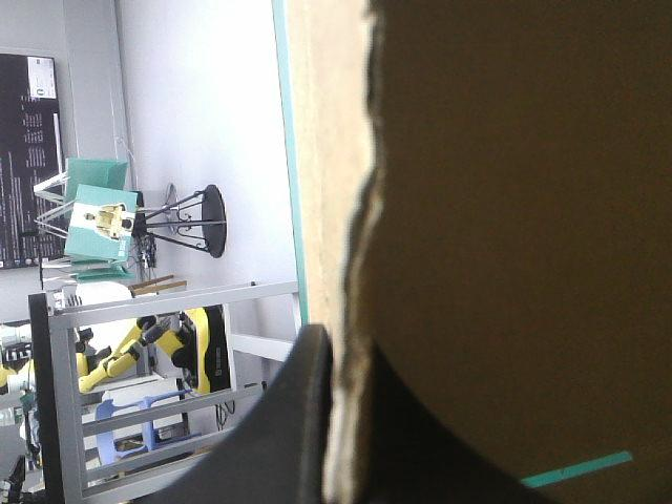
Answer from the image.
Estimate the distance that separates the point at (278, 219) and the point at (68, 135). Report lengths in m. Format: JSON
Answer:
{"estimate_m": 2.57}
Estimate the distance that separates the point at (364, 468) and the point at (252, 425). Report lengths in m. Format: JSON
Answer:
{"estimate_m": 0.02}
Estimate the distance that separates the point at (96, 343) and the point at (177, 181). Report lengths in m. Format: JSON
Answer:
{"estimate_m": 1.21}
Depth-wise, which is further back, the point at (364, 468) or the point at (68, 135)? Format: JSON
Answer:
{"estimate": "point at (68, 135)"}
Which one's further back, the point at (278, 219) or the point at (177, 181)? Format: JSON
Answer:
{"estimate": "point at (177, 181)"}
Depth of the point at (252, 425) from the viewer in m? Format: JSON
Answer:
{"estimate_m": 0.08}
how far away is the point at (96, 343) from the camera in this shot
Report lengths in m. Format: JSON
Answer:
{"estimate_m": 3.35}
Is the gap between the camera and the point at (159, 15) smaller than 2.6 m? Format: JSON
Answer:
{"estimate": false}
